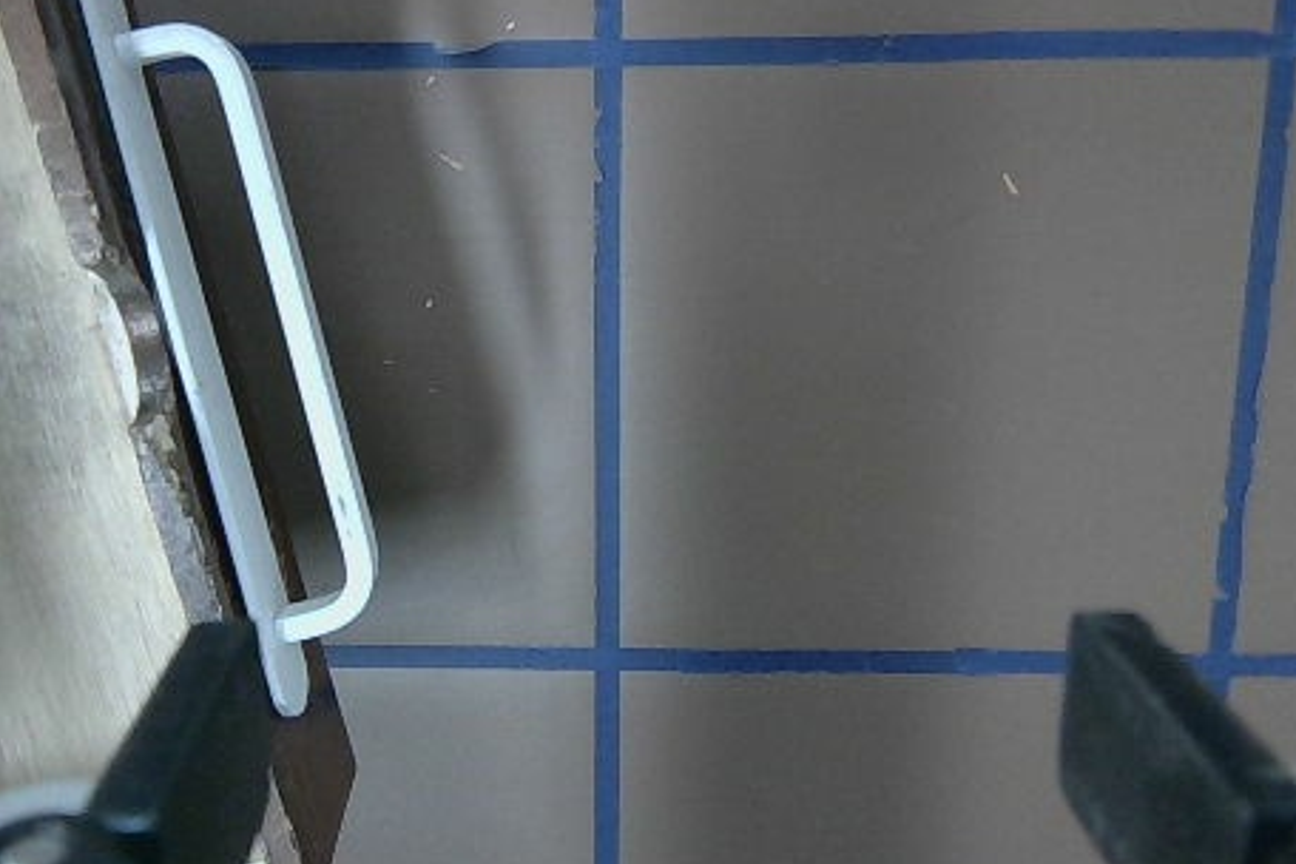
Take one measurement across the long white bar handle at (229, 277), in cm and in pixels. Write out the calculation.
Physical span ≈ 16.3 cm
Edges: (163, 28), (323, 632)
Apparent span = √((323 - 163)² + (632 - 28)²) = 625 px
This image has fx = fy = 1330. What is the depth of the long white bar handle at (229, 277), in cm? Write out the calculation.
Distance from the camera = focal length × physical span / apparent span = 1330 × 16.3 / 625 = 34.7 cm
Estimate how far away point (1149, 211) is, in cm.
47.8
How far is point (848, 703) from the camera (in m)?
0.527
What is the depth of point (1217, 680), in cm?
51.7
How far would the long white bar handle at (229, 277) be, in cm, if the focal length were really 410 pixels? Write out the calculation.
Distance from the camera = focal length × physical span / apparent span = 410 × 16.3 / 625 = 10.7 cm
